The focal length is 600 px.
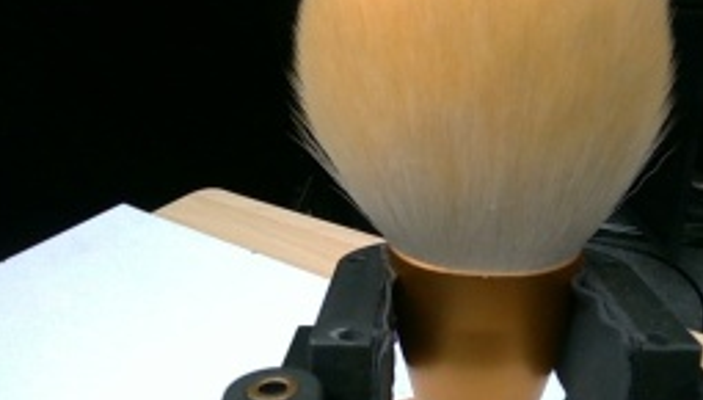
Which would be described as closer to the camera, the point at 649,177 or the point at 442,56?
the point at 442,56

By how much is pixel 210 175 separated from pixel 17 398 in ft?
3.37

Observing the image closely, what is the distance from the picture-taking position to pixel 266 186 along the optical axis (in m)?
1.54

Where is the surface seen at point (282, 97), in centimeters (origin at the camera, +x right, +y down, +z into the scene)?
(-16.2, -24.7, 151.9)

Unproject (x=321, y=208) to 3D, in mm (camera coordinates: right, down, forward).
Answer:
(-75, 24, 1613)

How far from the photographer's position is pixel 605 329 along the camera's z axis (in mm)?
71

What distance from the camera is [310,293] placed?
0.46m

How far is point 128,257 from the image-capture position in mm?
553

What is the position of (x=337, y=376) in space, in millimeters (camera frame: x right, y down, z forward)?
(-1, 21, 69)

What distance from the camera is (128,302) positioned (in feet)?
1.61

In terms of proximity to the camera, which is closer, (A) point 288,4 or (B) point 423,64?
(B) point 423,64

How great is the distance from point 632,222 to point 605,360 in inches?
67.56

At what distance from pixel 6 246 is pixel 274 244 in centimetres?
74.3

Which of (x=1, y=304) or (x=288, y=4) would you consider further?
(x=288, y=4)

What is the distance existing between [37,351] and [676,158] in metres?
1.35

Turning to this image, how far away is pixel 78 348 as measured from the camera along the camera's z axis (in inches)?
17.50

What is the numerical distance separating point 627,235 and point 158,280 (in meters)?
1.49

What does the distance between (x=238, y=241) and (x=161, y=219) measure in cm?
8.3

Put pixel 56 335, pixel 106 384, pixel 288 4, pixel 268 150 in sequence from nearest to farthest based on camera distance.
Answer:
pixel 106 384 < pixel 56 335 < pixel 288 4 < pixel 268 150

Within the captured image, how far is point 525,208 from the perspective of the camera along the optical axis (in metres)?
0.07

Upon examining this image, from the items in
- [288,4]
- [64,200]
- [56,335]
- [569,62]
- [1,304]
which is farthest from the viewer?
[288,4]

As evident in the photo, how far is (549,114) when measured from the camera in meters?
0.06

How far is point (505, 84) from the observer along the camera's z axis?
61mm
